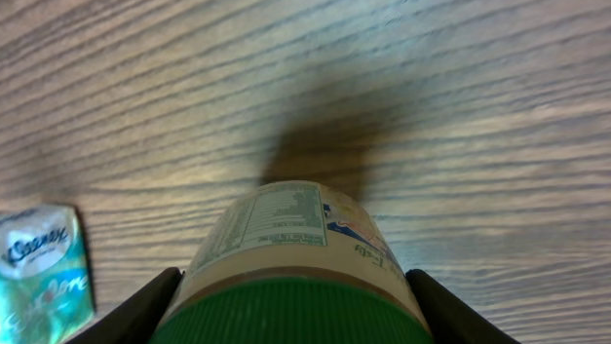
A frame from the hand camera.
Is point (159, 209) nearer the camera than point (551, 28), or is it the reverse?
point (551, 28)
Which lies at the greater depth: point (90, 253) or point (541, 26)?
point (90, 253)
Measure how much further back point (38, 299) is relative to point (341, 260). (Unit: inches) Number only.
3.3
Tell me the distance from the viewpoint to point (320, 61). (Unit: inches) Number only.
5.5
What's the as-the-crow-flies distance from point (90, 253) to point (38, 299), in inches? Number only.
1.3
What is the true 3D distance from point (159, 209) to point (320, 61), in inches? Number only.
4.5
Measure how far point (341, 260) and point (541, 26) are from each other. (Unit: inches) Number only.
5.0
